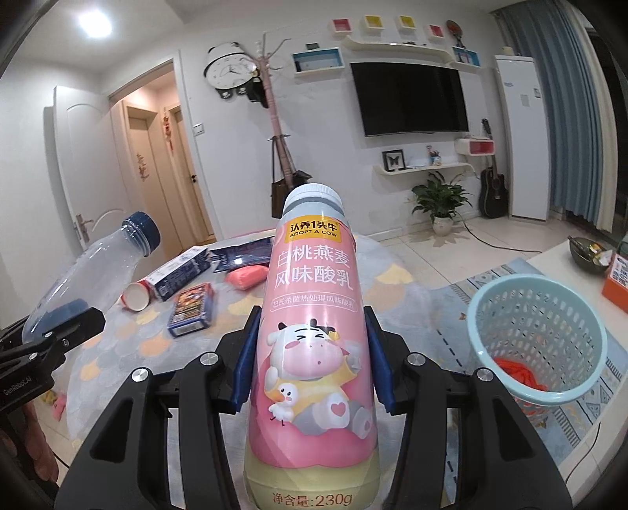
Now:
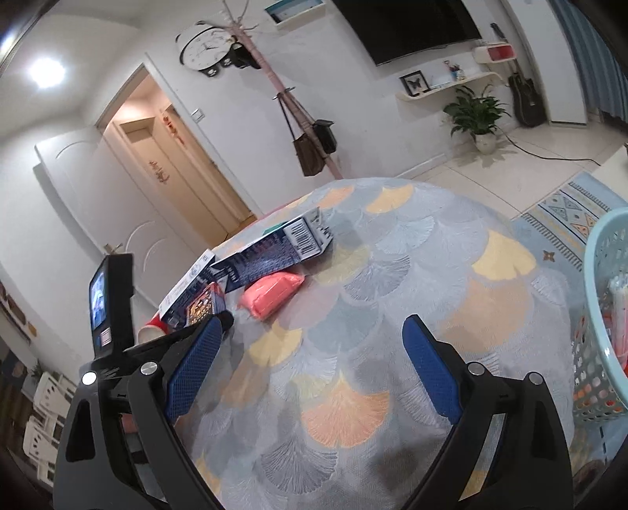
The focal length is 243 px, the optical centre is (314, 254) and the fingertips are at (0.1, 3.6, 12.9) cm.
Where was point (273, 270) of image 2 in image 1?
[254, 263]
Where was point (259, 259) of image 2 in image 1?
[247, 254]
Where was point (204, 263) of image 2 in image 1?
[196, 252]
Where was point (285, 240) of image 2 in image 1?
[269, 245]
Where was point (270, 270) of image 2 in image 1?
[252, 262]
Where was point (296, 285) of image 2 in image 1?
[269, 274]
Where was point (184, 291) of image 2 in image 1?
[178, 268]
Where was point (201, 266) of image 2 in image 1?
[193, 254]
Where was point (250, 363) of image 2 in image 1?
[228, 314]
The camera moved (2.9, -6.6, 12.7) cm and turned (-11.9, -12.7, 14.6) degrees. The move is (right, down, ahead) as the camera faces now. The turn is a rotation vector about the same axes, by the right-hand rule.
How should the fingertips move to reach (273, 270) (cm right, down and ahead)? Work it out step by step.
In image 1: (254, 263)
Lens distortion: small
With the camera's turn undone = (254, 263) rotated by (11.9, 12.7, -14.6) degrees = (306, 221)
Parallax in y = 221 - 270 = -49 px
Pixels from centre = 221 - 254 = -33 px
Depth = (focal length * move down - pixels from centre * move ahead) / parallax = (243 * (-6.6) - (-33) * 12.7) / (-49) = (-1603.8 - (-419.1)) / (-49) = -1184.7 / (-49) = 24.2 cm
Right of the camera = (x - centre x) * depth / focal length = (273 - 314) * 24.2 / 243 = -4.1 cm
Down from the camera = (y - centre y) * depth / focal length = (270 - 254) * 24.2 / 243 = 1.6 cm
From the fingertips = (right, down, depth) - fingertips = (-4.1, 1.6, 24.2) - (0.1, 3.6, 12.9) = (-4.2, -2.0, 11.3) cm
Is that point where the fingertips would close? no
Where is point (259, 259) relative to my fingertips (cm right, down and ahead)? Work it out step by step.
In image 1: (247, 254)
Lens distortion: small
With the camera's turn undone = (247, 254) rotated by (11.9, 12.7, -14.6) degrees = (297, 214)
Parallax in y = 214 - 259 = -45 px
Pixels from centre = 214 - 254 = -40 px
Depth = (focal length * move down - pixels from centre * move ahead) / parallax = (243 * (-6.6) - (-40) * 12.7) / (-45) = (-1603.8 - (-508)) / (-45) = -1095.8 / (-45) = 24.4 cm
Right of the camera = (x - centre x) * depth / focal length = (259 - 314) * 24.4 / 243 = -5.5 cm
Down from the camera = (y - centre y) * depth / focal length = (259 - 254) * 24.4 / 243 = 0.5 cm
From the fingertips = (right, down, depth) - fingertips = (-5.5, 0.5, 24.4) - (0.1, 3.6, 12.9) = (-5.6, -3.1, 11.5) cm
Is that point where the fingertips would close? no
